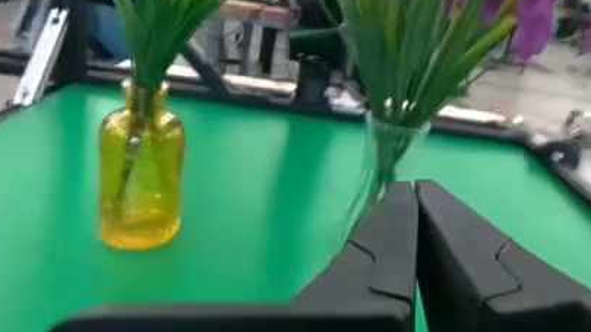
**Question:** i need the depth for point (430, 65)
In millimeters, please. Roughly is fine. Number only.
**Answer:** 303

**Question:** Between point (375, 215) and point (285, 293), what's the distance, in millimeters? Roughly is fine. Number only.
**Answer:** 304

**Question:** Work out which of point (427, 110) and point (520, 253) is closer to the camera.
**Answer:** point (520, 253)

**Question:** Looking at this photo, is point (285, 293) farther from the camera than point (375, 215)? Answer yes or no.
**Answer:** Yes

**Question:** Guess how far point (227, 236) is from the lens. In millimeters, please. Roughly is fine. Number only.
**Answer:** 432

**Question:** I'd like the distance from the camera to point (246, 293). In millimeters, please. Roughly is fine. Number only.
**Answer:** 371

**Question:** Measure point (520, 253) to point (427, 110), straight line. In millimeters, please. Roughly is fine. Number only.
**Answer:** 258

